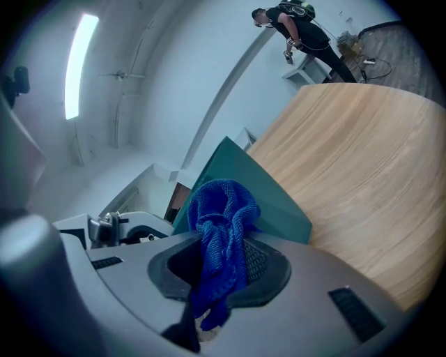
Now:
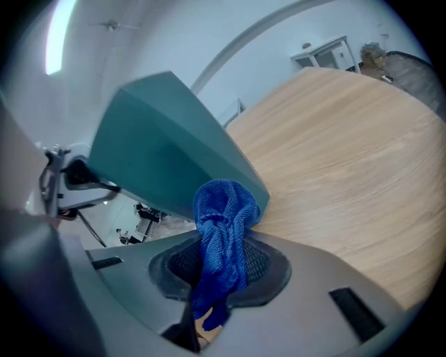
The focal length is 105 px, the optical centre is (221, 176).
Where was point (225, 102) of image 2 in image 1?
[234, 132]
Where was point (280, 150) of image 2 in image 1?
[310, 179]
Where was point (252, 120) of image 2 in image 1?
[271, 150]
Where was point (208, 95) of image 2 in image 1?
[217, 128]
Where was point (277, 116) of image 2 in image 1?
[296, 144]
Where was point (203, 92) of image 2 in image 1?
[213, 126]
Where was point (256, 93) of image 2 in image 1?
[260, 118]
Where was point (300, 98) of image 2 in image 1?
[311, 122]
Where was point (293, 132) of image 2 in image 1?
[316, 160]
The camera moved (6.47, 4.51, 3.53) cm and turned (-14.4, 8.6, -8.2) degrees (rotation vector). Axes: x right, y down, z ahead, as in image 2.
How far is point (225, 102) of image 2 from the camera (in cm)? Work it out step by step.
Same point in image 1: (234, 132)
Lens distortion: too large to triangulate
Estimated depth: about 178.9 cm
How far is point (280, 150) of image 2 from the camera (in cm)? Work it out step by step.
Same point in image 1: (310, 179)
Lens distortion: too large to triangulate
Estimated depth: about 26.7 cm
